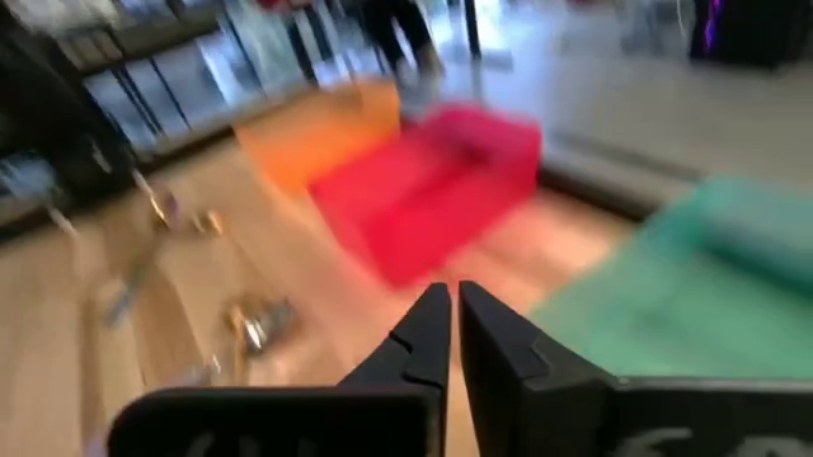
if the hand moves 20 cm straight ahead, does it still fall short of the orange bin @ x=334, y=121
=> yes
Teleop check — nudging the hand 60 cm forward, would it still be short of the pink bin @ x=410, y=198?
=> no
Give the lateral move that would center the gripper on the orange bin @ x=334, y=121. A rough figure will do. Reply in plain English.
=> Maybe 10 cm to the left.
The pink bin @ x=410, y=198 on the left side of the tool?
=> yes
